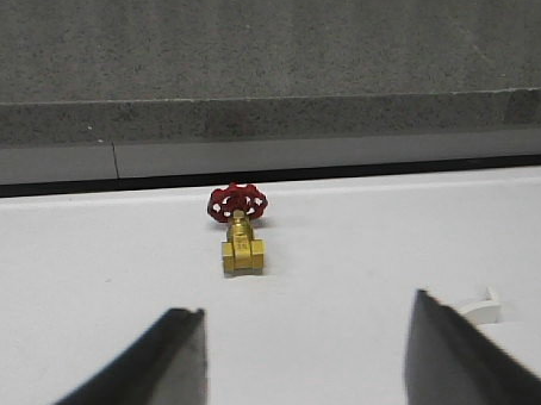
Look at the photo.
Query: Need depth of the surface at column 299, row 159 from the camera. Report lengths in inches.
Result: Approximately 22.5 inches.
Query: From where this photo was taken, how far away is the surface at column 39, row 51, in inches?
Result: Estimated at 22.2 inches.
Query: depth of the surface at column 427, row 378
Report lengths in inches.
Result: Around 4.2 inches.
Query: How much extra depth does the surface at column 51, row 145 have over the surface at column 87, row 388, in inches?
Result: Around 17.4 inches deeper.
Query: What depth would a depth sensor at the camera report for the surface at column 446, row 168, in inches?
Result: The surface at column 446, row 168 sits about 23.5 inches away.
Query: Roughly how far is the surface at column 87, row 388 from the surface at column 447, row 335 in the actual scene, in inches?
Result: It's about 2.3 inches.
